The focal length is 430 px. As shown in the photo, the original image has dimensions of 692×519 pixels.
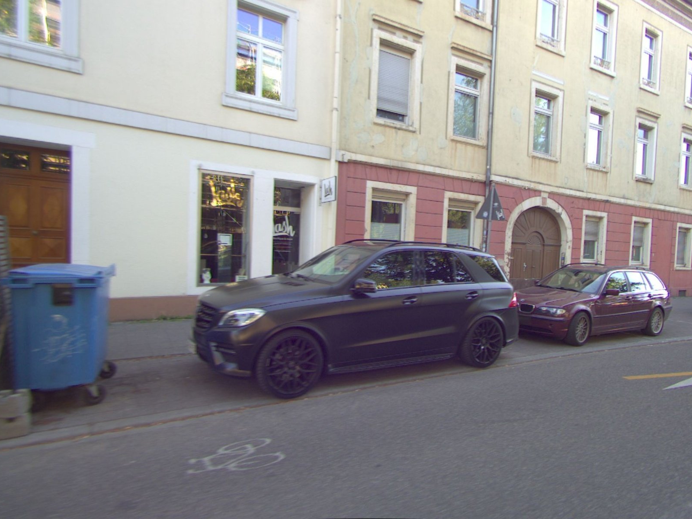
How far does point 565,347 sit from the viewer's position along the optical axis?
7.24 metres

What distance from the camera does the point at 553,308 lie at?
24.5 ft

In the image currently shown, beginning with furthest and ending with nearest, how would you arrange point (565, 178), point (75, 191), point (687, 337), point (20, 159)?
point (565, 178) → point (20, 159) → point (687, 337) → point (75, 191)

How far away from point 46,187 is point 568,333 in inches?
382

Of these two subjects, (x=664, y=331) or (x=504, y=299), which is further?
(x=664, y=331)

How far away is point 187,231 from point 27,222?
258 centimetres

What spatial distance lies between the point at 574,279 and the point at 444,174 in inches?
168

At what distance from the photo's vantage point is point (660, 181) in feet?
54.3

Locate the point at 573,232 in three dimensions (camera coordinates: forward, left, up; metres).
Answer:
(13.99, -7.71, 0.89)

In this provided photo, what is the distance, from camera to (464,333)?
5885 mm

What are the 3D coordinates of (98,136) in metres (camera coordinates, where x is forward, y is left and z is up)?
(7.74, 4.30, 2.07)

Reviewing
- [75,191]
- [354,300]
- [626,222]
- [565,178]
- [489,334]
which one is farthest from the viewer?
[626,222]

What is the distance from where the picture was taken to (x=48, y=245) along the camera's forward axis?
26.2ft

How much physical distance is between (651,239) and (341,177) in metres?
13.8

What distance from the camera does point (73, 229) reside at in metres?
7.59

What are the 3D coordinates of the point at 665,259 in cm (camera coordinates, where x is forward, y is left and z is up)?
(1687, -1325, -1)

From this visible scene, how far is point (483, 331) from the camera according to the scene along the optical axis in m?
6.02

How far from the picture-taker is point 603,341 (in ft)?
25.7

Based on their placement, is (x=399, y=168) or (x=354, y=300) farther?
(x=399, y=168)

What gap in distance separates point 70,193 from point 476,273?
6.86 metres

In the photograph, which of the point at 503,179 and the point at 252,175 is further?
the point at 503,179

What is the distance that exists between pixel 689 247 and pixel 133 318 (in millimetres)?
21264

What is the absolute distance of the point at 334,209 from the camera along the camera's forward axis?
33.3 ft
